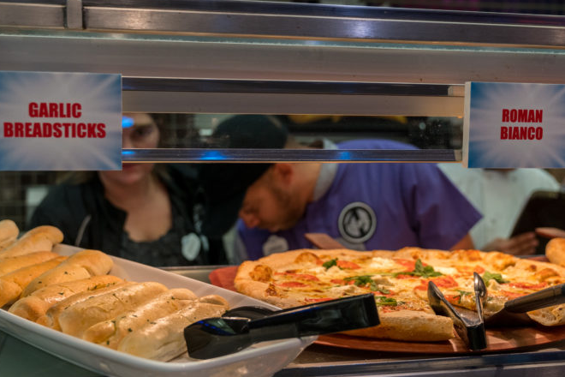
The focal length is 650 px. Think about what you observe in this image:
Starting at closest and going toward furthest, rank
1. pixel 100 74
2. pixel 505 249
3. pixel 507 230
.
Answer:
1. pixel 100 74
2. pixel 505 249
3. pixel 507 230

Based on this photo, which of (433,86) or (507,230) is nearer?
(433,86)

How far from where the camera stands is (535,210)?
2852 mm

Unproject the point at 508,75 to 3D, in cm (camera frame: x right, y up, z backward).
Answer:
(39, 19, -110)

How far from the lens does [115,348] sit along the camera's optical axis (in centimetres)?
86

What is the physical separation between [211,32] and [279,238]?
200 cm

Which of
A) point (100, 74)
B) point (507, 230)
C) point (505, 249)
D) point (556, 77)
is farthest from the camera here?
point (507, 230)

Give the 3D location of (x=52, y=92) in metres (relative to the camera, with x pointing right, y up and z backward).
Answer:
(-0.32, 0.13, -0.92)

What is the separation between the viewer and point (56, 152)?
923 mm

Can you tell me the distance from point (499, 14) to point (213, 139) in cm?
49

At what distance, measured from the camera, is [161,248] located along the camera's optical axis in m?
2.98

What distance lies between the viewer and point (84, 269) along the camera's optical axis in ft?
3.93

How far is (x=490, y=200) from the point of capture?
3.74m

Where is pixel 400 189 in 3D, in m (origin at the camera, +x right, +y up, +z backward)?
(0.52, -0.01, -2.89)

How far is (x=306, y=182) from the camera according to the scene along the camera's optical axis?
2727 millimetres

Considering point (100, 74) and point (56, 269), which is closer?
point (100, 74)

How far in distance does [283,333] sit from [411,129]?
40cm

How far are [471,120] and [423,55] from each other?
0.53ft

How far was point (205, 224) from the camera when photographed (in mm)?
3069

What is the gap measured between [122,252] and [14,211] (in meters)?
0.83

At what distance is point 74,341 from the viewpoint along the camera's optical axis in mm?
858

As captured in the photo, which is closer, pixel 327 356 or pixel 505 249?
pixel 327 356

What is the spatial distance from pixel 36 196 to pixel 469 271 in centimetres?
249
